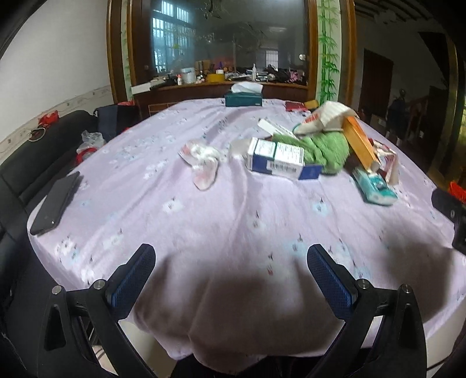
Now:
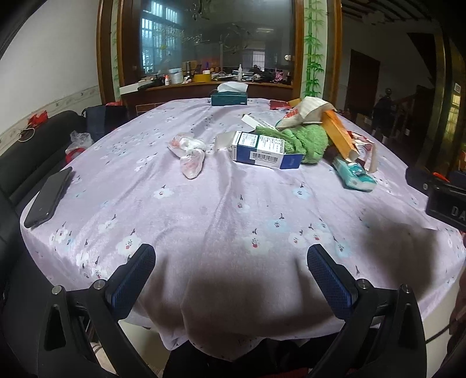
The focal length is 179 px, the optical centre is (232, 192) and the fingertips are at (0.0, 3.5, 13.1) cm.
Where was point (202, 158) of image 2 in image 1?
[215, 167]
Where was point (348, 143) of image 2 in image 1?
[370, 154]
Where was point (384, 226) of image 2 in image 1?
[404, 247]
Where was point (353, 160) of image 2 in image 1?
[374, 170]
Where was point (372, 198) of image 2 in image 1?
[392, 213]
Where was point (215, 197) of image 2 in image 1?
[229, 213]
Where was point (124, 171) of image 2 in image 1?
[133, 179]
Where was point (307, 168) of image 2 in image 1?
[326, 179]
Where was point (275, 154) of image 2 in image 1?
[293, 164]
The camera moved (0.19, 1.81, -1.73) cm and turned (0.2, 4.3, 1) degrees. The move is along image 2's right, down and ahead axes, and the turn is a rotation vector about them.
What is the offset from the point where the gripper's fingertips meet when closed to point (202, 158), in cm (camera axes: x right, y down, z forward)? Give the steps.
In image 1: (215, 167)
Lens distortion: too large to triangulate
Depth ≈ 26.0 cm
Right of the camera ≈ -4.3 cm
Down from the camera ≈ -5.1 cm
Offset = (right, down, depth) - fingertips = (-4.3, -5.1, 26.0) - (0.0, 3.5, 13.1) = (-4.3, -8.6, 12.9) cm
Would closing now pinch that exact spot? no
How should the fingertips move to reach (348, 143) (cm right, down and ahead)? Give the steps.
In image 1: (370, 154)
Lens distortion: large, but it has little effect on this depth
Without the rotation = (370, 154) rotated by (-0.2, -4.3, -1) degrees = (349, 154)
Disparity in y = 154 - 143 = 11 px
Pixels from centre = 154 - 192 = -38 px
Depth = (focal length * move down - pixels from centre * move ahead) / disparity = (179 * 1.81 - (-38) * (-1.73)) / 11 = (323.99 - 65.74) / 11 = 258.25 / 11 = 23.5 cm
Right of the camera ≈ 18.7 cm
Down from the camera ≈ -7.9 cm
Offset = (right, down, depth) - fingertips = (18.7, -7.9, 23.5) - (0.0, 3.5, 13.1) = (18.7, -11.4, 10.4) cm
Would closing now pinch that exact spot? no
